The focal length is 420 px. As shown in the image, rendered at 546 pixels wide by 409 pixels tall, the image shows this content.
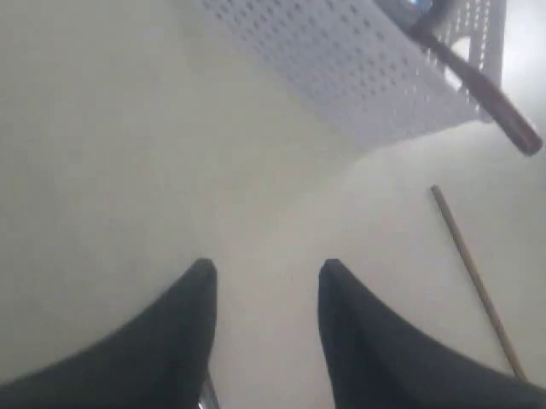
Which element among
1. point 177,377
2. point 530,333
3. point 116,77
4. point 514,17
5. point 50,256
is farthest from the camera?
point 514,17

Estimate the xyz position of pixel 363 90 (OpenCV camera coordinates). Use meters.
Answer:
(0.058, -0.060, 0.265)

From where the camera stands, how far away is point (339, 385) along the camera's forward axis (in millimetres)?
97

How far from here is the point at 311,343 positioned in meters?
0.24

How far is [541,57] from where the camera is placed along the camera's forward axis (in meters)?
0.57

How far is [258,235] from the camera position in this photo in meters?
0.24

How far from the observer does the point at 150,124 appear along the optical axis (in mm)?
222

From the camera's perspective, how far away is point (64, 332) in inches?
6.96

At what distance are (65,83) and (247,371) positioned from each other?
169 millimetres

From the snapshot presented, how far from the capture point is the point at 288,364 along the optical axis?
0.761ft

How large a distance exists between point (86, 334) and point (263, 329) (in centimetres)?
9.0

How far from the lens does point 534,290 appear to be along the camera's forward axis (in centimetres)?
40.0

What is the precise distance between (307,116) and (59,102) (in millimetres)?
154

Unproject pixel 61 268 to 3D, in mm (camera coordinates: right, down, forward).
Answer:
(-90, 36, 182)

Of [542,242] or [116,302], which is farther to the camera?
[542,242]

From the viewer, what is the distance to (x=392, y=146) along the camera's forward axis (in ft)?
1.10

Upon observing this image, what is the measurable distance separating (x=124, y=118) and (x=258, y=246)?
0.327 ft

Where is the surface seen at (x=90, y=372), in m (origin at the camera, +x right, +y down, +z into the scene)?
(-0.026, 0.027, 0.060)

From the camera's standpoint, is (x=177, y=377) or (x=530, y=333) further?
(x=530, y=333)

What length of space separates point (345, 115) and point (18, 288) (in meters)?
0.22

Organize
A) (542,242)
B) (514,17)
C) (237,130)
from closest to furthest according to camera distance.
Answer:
(237,130) < (542,242) < (514,17)

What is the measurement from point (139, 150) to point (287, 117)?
0.10 metres
